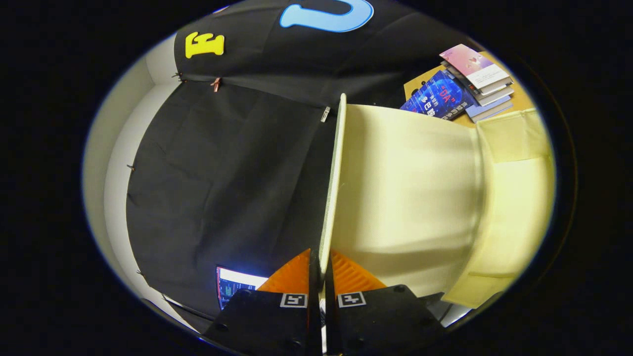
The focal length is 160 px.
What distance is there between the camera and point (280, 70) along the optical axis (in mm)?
609

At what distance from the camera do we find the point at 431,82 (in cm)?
30.9

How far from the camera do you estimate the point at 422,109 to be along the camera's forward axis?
1.242ft

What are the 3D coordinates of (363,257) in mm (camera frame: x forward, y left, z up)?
(145, -44, -84)

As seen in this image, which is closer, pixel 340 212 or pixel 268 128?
pixel 340 212

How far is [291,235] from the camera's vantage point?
2.545 feet

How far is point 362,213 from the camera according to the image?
15.2 centimetres

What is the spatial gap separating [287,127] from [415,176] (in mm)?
756

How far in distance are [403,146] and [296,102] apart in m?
0.82

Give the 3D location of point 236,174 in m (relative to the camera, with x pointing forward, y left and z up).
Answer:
(0.712, 0.406, 0.054)

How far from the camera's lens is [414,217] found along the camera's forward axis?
15.1cm

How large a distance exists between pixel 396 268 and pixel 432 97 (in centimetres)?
50.2

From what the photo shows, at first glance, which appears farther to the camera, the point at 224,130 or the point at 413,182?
the point at 224,130

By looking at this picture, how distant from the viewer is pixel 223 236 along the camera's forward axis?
26.80 inches

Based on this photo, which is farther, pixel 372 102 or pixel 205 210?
pixel 372 102

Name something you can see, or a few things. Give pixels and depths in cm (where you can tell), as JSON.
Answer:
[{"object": "wooden tabletop", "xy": [519, 101]}, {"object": "white wall", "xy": [113, 162]}, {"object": "box", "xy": [411, 198], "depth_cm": 15.4}, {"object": "lit screen", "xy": [232, 285], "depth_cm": 53.5}]

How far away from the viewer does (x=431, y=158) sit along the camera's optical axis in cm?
16.0

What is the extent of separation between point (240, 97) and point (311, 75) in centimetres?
41.5
